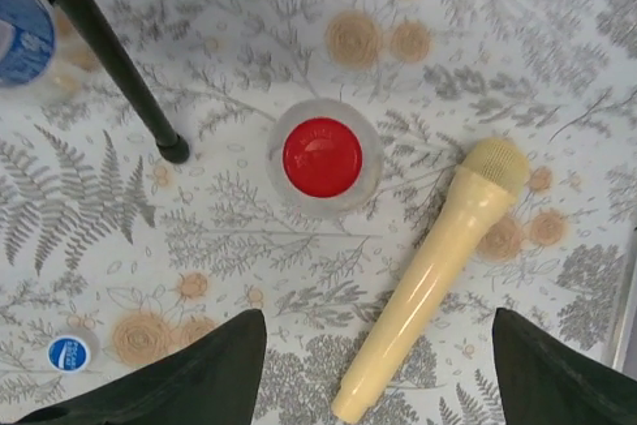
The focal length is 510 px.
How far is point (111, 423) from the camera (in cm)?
6.9
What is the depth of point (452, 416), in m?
0.42
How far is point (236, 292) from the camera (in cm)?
37.8
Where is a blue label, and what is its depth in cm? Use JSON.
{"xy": [11, 33], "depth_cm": 23.1}
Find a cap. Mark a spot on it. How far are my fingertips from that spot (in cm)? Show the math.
Where the fingertips would meet: at (378, 320), depth ≈ 14.9 cm
Cap: at (323, 151), depth ≈ 19.7 cm
Ahead = object depth - fingertip depth = 19.7 - 14.9 = 4.8 cm
Right of the fingertips ≈ -2.2 cm
Down from the fingertips ≈ -5.9 cm
Distance = √(ahead² + right² + down²) = √(4.8² + (-2.2)² + (-5.9)²) = 7.9 cm
